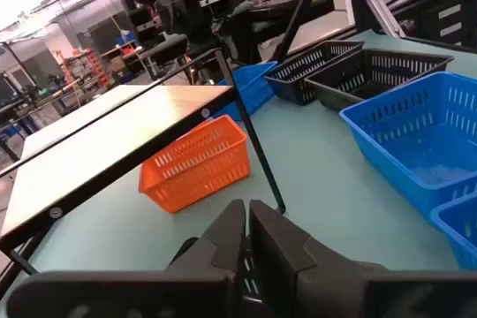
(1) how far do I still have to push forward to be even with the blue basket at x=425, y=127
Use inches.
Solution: 8.5 in
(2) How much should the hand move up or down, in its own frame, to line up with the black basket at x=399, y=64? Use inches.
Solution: Up: 1.9 in
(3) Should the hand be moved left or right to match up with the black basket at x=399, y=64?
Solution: Right
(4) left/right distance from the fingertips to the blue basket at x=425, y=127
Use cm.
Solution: Right: 21.7 cm
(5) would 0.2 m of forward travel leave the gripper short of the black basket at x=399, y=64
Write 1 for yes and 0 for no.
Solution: 1
